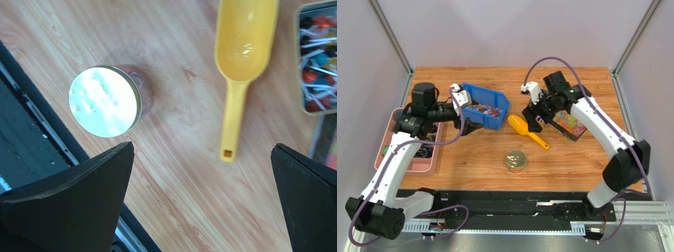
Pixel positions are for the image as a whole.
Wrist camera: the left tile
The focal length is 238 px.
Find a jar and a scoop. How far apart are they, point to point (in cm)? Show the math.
Jar: at (105, 101), depth ≈ 26.0 cm
Scoop: at (243, 43), depth ≈ 28.0 cm
Difference in the image plane ≈ 17.0 cm
Depth difference = 28.0 - 26.0 = 2.0 cm
Total distance = sqrt(difference in the image plane^2 + depth difference^2) = sqrt(17.0^2 + 2.0^2) = 17.1 cm
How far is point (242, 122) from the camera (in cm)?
32.1
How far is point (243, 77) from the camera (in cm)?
26.8
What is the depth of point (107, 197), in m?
0.111
